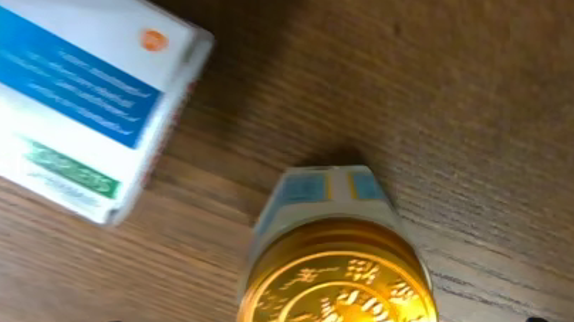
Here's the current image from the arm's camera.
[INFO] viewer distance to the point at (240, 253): 13.9 centimetres.
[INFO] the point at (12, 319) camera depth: 15.0 centimetres.
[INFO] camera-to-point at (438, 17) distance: 11.9 centimetres.
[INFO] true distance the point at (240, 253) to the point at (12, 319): 7.6 centimetres.
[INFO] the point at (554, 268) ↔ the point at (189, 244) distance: 11.3 centimetres.
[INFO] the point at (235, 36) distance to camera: 12.3 centimetres.
